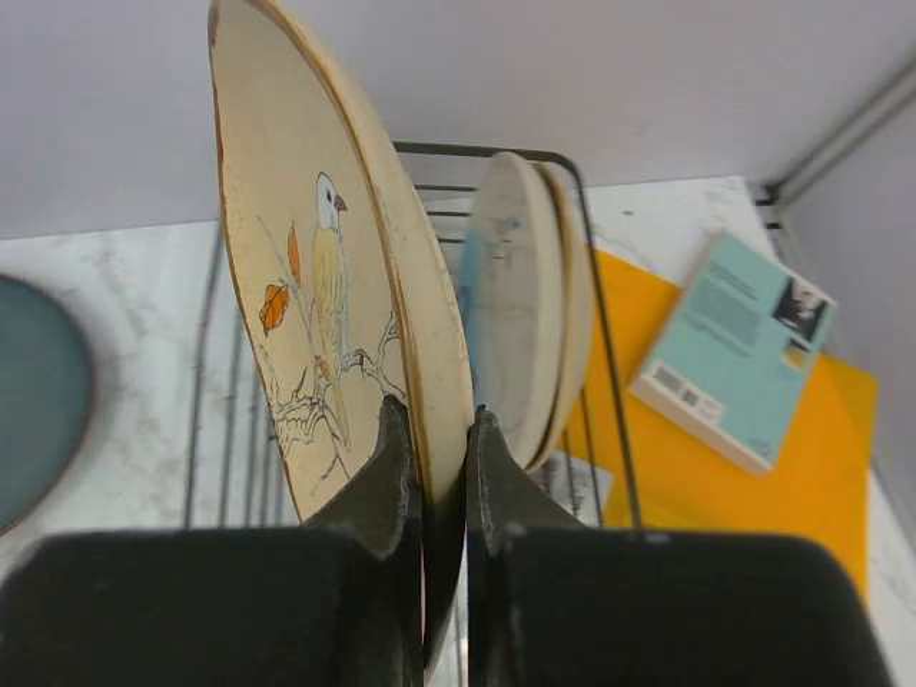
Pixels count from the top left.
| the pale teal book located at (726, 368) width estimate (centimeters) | 12.9 |
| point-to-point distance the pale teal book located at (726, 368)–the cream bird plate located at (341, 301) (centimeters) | 40.6 |
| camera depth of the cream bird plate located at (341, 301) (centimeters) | 16.7 |
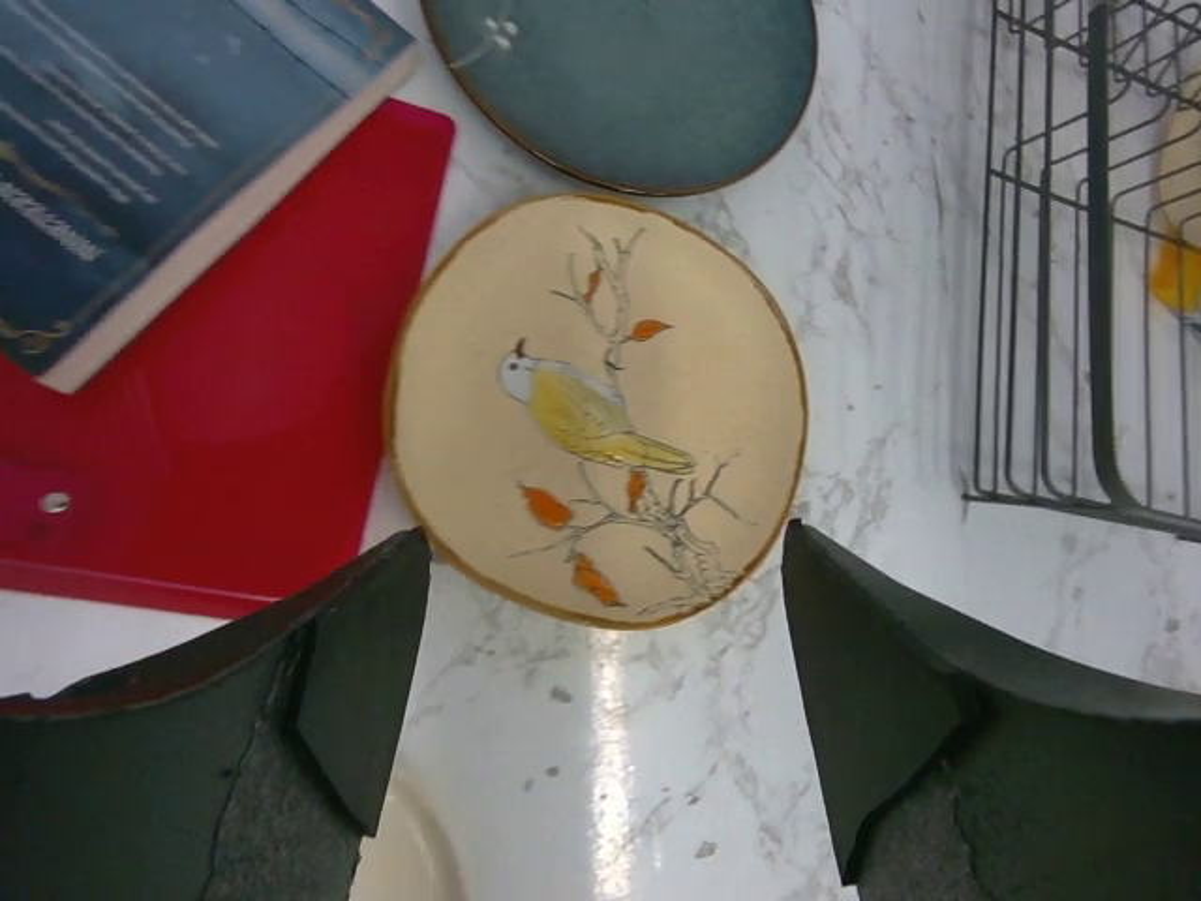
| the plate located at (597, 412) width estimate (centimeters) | 19.5 |
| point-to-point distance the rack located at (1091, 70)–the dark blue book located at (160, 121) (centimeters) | 44.0 |
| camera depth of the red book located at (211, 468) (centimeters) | 29.9 |
